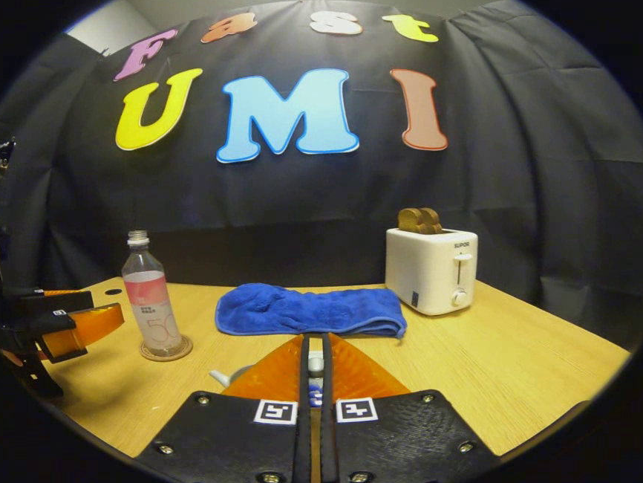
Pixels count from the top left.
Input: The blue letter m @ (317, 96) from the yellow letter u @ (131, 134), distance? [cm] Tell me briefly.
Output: They're about 58.9cm apart.
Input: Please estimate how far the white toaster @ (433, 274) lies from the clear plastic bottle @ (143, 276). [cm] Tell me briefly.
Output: Around 44.0cm.
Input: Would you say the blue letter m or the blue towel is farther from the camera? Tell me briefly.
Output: The blue letter m is deeper.
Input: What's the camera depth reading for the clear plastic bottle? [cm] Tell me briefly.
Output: The depth is 24.1cm.
